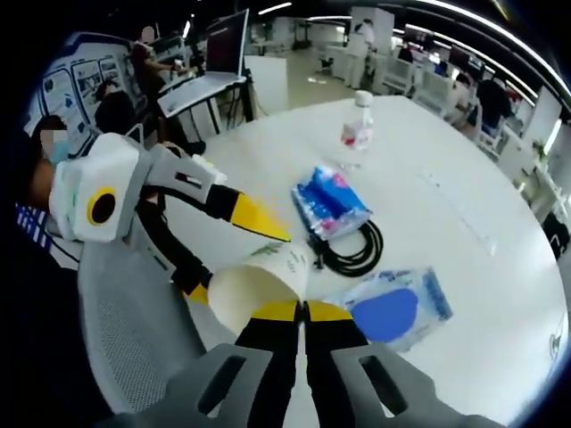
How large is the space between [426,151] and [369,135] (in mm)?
296

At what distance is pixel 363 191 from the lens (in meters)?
0.37

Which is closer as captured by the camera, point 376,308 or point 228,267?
point 228,267

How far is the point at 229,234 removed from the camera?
1.043 feet

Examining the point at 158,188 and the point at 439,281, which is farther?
the point at 439,281

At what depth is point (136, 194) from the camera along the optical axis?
10.8cm

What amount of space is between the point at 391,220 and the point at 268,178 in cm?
26.3

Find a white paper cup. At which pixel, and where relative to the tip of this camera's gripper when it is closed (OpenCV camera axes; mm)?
(255, 285), offset (-38, -10, -12)

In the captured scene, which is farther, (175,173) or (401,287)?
(401,287)

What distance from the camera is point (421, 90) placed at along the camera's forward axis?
5.323 feet

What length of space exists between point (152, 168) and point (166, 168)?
0.01 meters

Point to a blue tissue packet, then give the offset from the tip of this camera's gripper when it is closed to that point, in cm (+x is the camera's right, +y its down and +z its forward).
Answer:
(330, 203), offset (4.4, -7.7, 18.2)

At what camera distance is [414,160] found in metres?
0.44

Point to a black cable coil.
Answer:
[353, 249]

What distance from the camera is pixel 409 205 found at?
34.7 centimetres

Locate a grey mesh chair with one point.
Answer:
[133,339]

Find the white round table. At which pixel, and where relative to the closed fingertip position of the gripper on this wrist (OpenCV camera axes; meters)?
(447, 196), offset (0.363, -0.106, 0.234)

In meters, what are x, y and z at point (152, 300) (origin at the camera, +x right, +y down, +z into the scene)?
(-0.257, 0.147, 0.237)

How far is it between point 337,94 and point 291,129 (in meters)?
2.85

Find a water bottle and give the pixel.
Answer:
(357, 125)

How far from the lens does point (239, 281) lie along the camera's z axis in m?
0.12

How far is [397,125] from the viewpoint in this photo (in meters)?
0.55

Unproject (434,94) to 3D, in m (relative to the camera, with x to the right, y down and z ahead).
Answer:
(1.688, -1.498, 1.483)
